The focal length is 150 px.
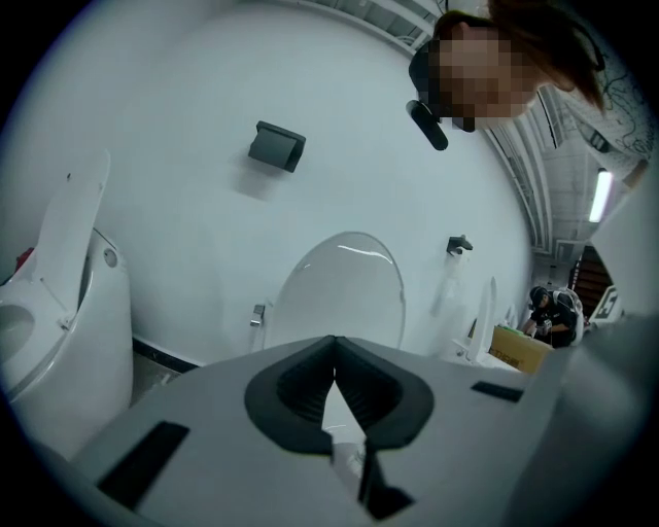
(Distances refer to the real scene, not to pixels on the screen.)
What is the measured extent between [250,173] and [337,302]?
540 mm

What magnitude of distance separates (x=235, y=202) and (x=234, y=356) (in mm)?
625

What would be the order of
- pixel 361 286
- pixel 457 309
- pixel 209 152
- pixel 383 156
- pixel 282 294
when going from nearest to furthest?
1. pixel 282 294
2. pixel 361 286
3. pixel 209 152
4. pixel 383 156
5. pixel 457 309

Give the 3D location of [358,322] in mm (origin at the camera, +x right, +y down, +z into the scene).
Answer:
(69, 144, 357)

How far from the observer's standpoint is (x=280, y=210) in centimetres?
54.0

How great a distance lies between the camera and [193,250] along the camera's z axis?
45.8cm

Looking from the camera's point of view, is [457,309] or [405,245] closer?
[405,245]

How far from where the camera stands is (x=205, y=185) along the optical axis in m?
0.442

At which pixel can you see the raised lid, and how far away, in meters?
(340,289), 0.344 meters

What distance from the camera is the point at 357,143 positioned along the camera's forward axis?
0.589 m

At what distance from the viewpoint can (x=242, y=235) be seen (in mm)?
510

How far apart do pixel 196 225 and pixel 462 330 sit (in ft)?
6.400

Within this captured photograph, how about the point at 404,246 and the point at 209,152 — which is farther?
the point at 404,246

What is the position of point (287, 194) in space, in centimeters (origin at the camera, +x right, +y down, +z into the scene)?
(-15.8, -25.8, 54.0)

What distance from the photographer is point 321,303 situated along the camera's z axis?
0.326m

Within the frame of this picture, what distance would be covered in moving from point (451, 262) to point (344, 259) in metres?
0.939

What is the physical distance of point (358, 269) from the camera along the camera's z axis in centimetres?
36.4

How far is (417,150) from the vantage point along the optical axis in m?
0.691
